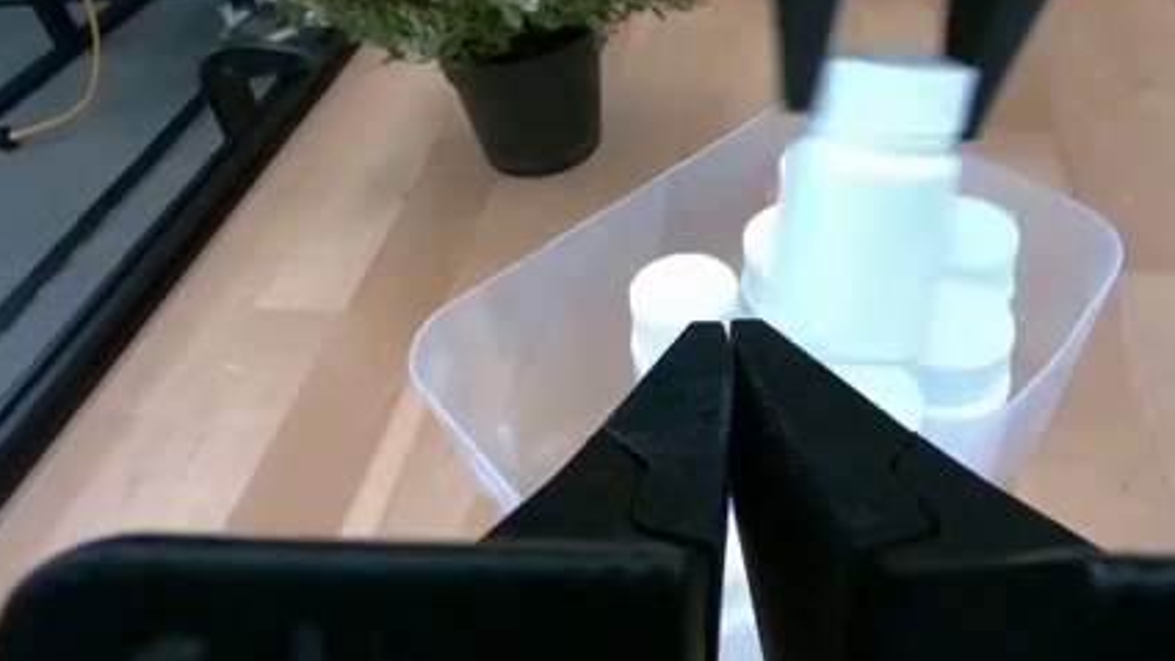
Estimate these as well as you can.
What gripper opening do I need for the pot? Answer in a sentence. Answer: I'd say 6.7 cm.
Please check if the bottle at pixel (869, 189)'s width goes beyond 2.6 cm. Answer: Yep.
Measure longest side of the bottle at pixel (869, 189). Tell me briefly. Answer: Roughly 7.2 cm.
farther from camera: the bottle at pixel (869, 189) or the translucent basket? Answer in a sentence. Answer: The translucent basket sits farther back.
